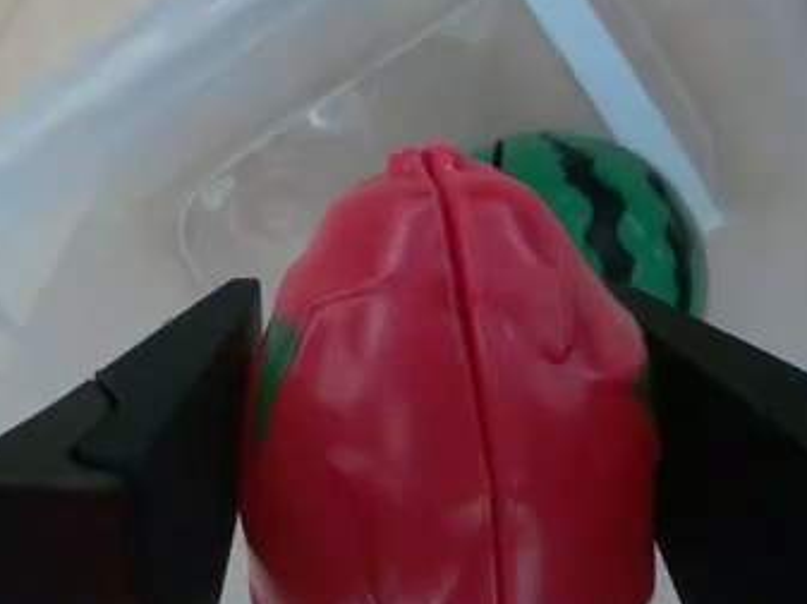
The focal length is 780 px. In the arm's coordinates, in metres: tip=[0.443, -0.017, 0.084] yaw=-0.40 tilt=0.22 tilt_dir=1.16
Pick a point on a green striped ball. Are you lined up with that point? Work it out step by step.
Green striped ball: pixel (604, 207)
Going straight down, the gripper lands at: (442, 325)
Offset right in the picture: about 0.034 m
Offset up in the picture: about 0.010 m
Picture right, in the arm's axes = (cos(yaw), sin(yaw)) = (cos(-0.40), sin(-0.40)) = (0.921, -0.389)
Picture up, in the arm's axes = (-sin(yaw), cos(yaw)) = (0.389, 0.921)
Move = offset right * picture right + offset up * picture up = 0.034 * (0.921, -0.389) + 0.010 * (0.389, 0.921) = (0.035, -0.004) m
Target = tip + move = (0.443, -0.017) + (0.035, -0.004) = (0.478, -0.021) m
Distance to move = sqrt(0.035^2 + (-0.004)^2) = 0.035 m
Lined up (within 0.02 m)? 0.035 >= 0.02, so no
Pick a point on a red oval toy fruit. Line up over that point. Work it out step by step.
Red oval toy fruit: pixel (448, 387)
Going straight down, the gripper lands at: (442, 325)
Offset right in the picture: about -0.002 m
Offset up in the picture: about 0.003 m
Picture right, in the arm's axes = (cos(yaw), sin(yaw)) = (cos(-0.40), sin(-0.40)) = (0.921, -0.389)
Picture up, in the arm's axes = (-sin(yaw), cos(yaw)) = (0.389, 0.921)
Move = offset right * picture right + offset up * picture up = -0.002 * (0.921, -0.389) + 0.003 * (0.389, 0.921) = (-0.001, 0.004) m
Target = tip + move = (0.443, -0.017) + (-0.001, 0.004) = (0.442, -0.013) m
Distance to move = sqrt((-0.001)^2 + 0.004^2) = 0.004 m
Lined up to begin with (within 0.02 m)? 0.004 < 0.02, so yes
